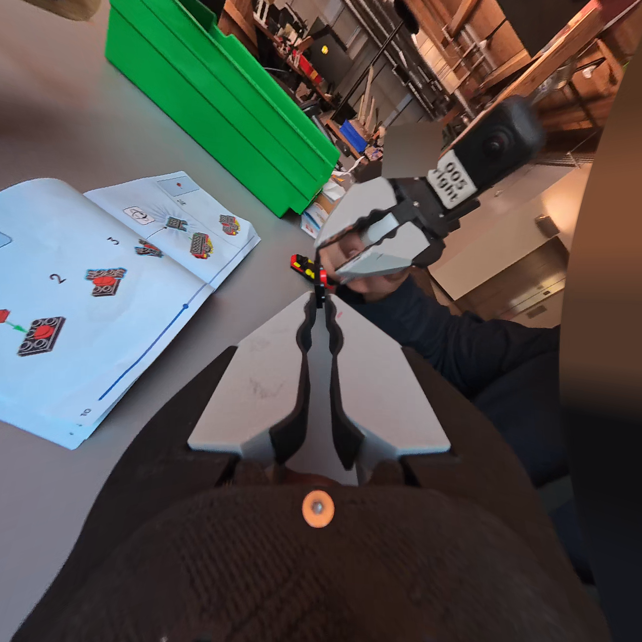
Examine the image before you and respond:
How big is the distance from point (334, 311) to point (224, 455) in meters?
0.070

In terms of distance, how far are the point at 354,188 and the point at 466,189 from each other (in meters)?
0.111

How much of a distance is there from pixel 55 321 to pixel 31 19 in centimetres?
36.2

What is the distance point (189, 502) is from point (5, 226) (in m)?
0.165

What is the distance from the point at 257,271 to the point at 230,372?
0.208 meters

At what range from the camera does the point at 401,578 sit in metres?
0.042

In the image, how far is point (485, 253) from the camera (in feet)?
15.385

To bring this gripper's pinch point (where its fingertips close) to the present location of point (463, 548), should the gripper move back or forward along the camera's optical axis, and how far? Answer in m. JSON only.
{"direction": "back", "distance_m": 0.107}

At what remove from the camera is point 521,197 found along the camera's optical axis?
175.58 inches

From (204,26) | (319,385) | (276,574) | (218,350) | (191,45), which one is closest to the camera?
(276,574)

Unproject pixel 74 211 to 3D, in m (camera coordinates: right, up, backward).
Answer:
(-0.136, 0.061, -0.148)

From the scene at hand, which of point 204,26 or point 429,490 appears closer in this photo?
point 429,490

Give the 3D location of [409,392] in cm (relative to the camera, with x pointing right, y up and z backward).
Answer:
(2.6, -2.1, -7.8)

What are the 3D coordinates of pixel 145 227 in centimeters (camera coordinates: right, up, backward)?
(-13.0, 6.9, -20.0)

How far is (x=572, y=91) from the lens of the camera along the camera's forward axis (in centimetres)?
355.4

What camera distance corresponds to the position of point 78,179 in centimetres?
19.1

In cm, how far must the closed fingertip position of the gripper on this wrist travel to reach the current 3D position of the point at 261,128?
28.8

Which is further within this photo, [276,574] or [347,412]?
[347,412]

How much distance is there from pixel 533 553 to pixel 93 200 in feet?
0.874

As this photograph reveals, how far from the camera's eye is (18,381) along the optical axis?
0.107 m

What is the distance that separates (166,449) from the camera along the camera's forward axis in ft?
0.208

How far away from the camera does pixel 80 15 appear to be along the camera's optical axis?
8.53 inches

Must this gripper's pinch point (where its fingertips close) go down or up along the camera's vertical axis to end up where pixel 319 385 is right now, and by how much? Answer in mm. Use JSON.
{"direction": "down", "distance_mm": 72}

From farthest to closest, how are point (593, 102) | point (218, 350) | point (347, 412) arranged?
point (593, 102) > point (218, 350) > point (347, 412)

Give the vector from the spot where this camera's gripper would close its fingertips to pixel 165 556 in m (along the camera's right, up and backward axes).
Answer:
(-0.025, -0.053, 0.108)

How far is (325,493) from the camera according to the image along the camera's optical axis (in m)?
0.052

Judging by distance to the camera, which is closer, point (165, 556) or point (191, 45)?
point (165, 556)
